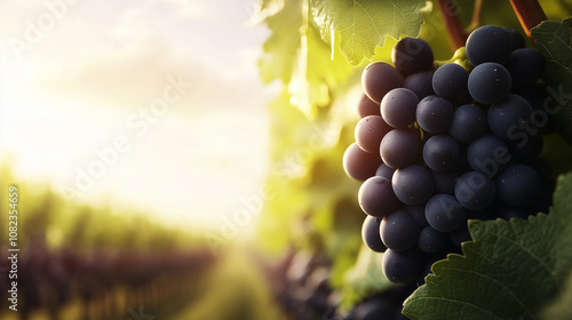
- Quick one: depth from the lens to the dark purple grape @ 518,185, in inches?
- ~8.0 in
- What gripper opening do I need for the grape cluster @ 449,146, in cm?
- ~7.7 cm
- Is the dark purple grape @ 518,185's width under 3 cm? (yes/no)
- Yes
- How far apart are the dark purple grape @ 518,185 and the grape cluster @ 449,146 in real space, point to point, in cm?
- ~2.7 cm
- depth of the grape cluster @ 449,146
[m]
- ~0.207 m
